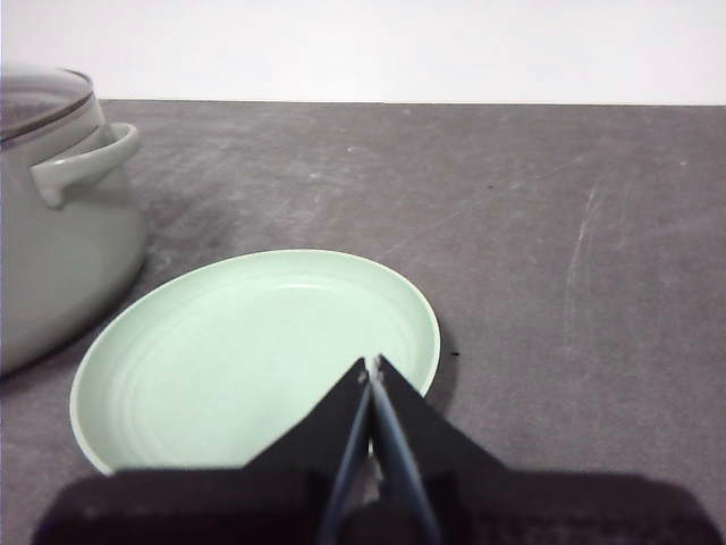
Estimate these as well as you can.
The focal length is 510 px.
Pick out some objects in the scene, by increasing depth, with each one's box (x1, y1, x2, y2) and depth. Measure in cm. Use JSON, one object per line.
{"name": "gray cooking pot", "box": [0, 66, 145, 374], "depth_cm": 30.4}
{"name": "light green plate", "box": [70, 250, 440, 473], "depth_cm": 30.8}

